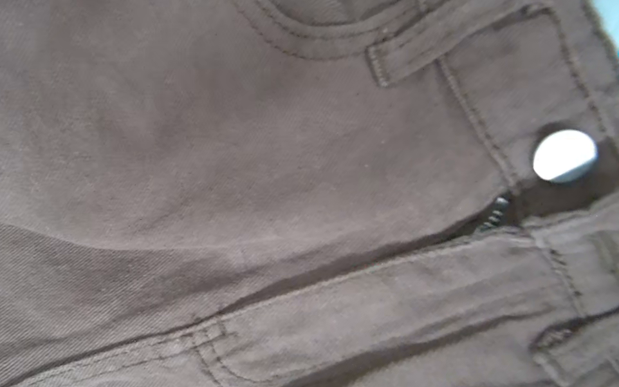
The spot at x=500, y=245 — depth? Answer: 16.4 cm.
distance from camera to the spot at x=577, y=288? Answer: 17.0 cm.
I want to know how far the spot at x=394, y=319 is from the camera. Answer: 17.2 cm.
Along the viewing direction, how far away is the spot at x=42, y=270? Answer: 17.9 cm.
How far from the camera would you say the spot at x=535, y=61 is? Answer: 15.6 cm.
